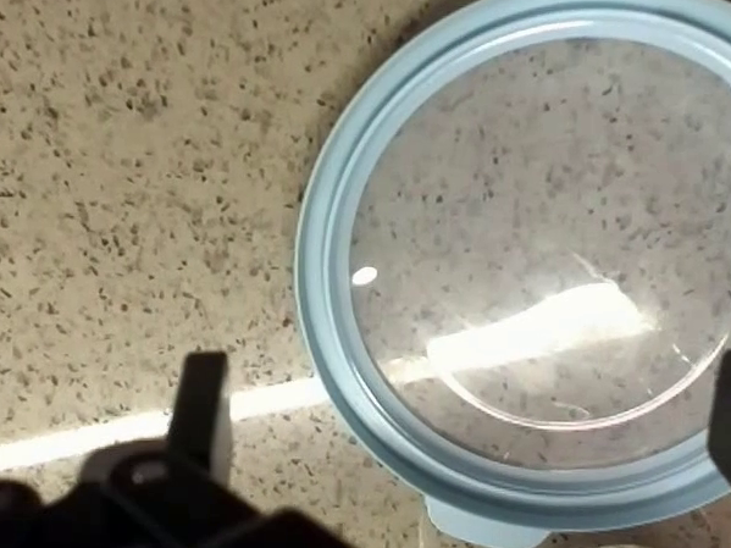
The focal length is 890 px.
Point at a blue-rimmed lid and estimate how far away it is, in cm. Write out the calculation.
Pixel: (574, 227)
Edge pixels: (465, 9), (683, 511)
Size in the image = √((683 − 465)² + (511 − 9)²) = 547 px
Actual size ≈ 18.4 cm
Depth = focal length × actual size ÷ size in the image = 890 × 18.4 ÷ 547 = 29.9 cm
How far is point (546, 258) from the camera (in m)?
0.305
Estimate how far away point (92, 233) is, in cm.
32.0
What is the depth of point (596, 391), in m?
0.315
